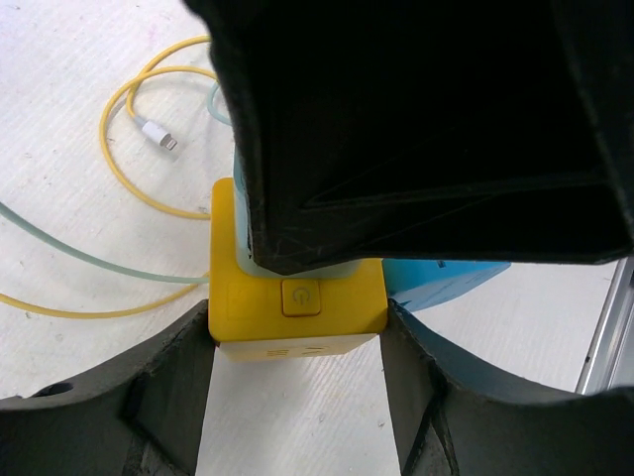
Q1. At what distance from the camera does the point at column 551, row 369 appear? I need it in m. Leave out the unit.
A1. 0.256

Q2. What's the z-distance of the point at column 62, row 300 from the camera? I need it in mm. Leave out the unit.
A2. 197

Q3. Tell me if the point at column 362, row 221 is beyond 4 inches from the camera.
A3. nope

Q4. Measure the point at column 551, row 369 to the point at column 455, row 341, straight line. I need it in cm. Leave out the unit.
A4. 7.4

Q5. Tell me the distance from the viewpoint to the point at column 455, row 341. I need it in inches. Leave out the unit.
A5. 9.6

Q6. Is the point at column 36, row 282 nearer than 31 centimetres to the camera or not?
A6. yep

